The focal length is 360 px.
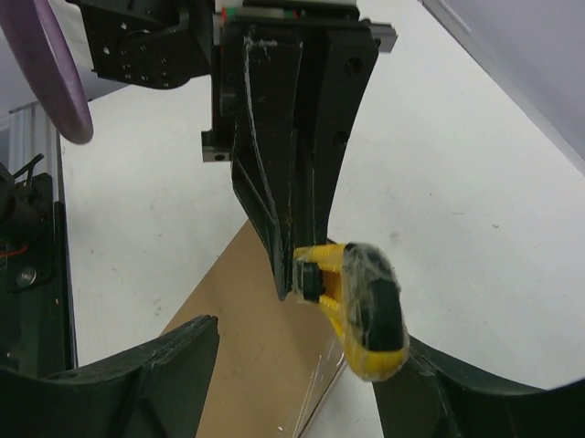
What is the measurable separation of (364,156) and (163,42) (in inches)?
13.81

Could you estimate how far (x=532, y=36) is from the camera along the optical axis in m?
0.496

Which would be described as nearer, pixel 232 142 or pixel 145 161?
pixel 232 142

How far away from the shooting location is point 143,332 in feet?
1.458

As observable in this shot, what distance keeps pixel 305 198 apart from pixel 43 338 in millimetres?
474

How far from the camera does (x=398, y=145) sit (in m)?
0.490

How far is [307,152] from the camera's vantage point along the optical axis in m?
0.155

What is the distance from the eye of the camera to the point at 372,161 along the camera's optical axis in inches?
19.15

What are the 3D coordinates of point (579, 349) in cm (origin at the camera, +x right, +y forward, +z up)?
(29.5, 36.2, -13.4)

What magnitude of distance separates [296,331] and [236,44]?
288mm

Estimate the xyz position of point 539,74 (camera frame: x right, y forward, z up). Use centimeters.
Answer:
(34.7, 49.5, 20.0)

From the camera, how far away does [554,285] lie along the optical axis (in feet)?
1.278

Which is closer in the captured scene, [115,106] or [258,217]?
[258,217]

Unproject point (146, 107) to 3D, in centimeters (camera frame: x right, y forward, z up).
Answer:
(-24.0, 59.6, 18.5)

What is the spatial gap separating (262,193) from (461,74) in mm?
476

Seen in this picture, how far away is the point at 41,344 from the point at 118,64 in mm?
427

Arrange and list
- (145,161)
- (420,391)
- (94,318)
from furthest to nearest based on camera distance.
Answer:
1. (145,161)
2. (94,318)
3. (420,391)

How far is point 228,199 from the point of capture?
49.9 cm

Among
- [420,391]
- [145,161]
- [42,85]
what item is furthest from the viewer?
[145,161]

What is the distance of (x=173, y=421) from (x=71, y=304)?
475mm

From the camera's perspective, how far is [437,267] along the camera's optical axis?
41.8 cm

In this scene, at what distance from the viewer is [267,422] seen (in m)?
0.328
